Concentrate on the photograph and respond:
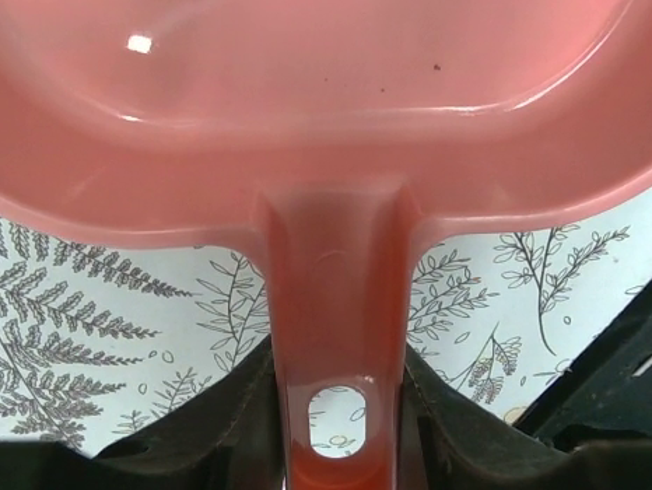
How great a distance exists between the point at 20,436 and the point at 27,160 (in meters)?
0.120

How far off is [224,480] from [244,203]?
0.152 feet

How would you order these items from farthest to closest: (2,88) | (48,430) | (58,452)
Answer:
1. (48,430)
2. (2,88)
3. (58,452)

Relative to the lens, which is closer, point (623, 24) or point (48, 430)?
point (623, 24)

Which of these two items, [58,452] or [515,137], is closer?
[58,452]

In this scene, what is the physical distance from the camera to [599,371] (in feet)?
0.640

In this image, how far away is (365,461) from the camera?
0.122 meters

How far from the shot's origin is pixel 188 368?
16.3cm

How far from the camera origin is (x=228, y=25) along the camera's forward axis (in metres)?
0.104

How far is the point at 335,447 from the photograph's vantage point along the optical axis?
0.198m

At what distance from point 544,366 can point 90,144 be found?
0.153 m

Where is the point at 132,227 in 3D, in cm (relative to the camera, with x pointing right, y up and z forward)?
(-3.2, 0.3, 9.3)

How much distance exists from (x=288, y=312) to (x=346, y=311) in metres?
0.011

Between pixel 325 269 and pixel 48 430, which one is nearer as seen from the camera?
pixel 325 269

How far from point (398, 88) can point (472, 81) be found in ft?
0.048

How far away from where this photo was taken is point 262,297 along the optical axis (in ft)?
0.488

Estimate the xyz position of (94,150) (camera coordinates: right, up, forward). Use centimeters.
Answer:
(-4.3, 1.7, 10.4)

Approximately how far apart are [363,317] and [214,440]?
0.040m

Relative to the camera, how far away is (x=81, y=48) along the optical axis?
0.103 meters

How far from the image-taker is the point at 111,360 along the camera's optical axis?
0.158 meters

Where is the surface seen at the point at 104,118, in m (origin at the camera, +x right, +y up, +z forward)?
(-0.043, 0.024, 0.109)

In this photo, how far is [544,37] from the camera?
4.16 inches

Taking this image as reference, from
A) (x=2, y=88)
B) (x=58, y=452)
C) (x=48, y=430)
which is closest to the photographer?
(x=58, y=452)
